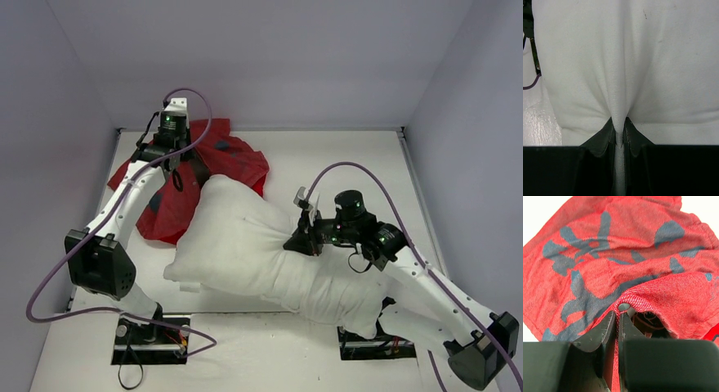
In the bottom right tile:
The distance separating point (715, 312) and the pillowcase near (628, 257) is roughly 221 millimeters.
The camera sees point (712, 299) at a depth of 314 millimeters.
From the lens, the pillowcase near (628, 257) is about 384 millimeters away.
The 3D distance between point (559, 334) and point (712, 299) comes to 310 millimeters.
